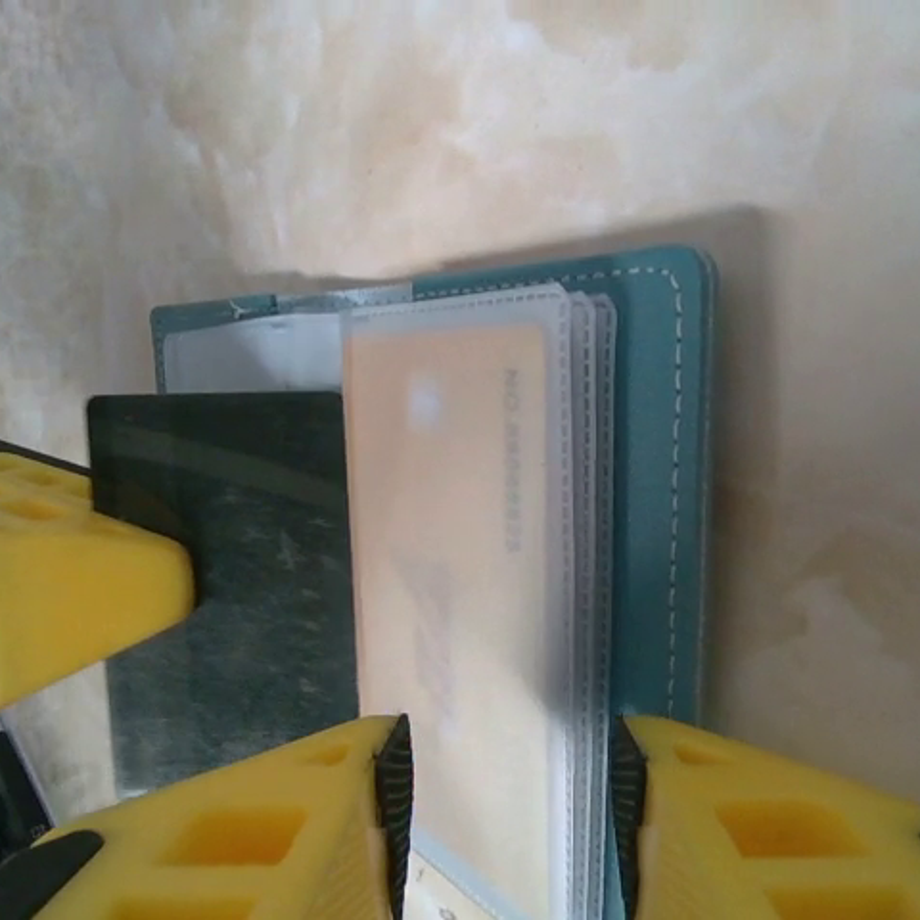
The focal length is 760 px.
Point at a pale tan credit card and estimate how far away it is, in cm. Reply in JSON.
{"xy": [451, 449], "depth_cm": 11.0}
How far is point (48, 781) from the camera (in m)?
0.34
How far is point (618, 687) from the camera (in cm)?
10.0
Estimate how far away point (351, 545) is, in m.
0.13
